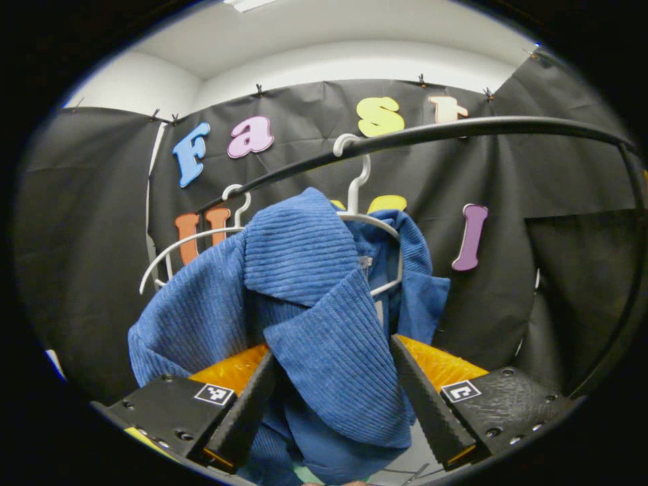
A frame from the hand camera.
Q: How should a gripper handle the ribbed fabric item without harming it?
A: Grip a fold gently, without yanking.
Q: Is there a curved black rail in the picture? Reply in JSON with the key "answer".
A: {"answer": "yes"}
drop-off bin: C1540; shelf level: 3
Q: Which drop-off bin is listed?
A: C1540
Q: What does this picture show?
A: A gripper with two black and orange jaws is at a blue ribbed garment near white hangers on a black rail, with colourful letters on a black backdrop behind.
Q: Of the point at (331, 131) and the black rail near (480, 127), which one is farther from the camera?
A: point at (331, 131)
